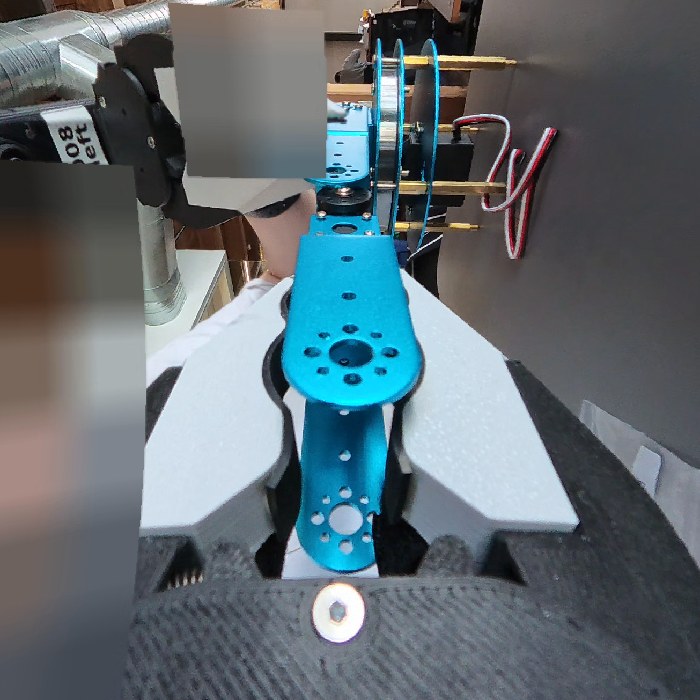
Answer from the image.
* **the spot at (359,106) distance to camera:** 22.4 cm
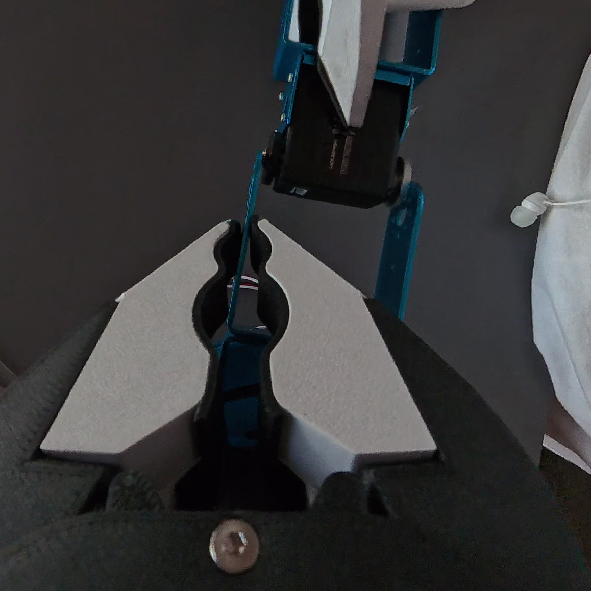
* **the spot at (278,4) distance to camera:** 23.5 cm
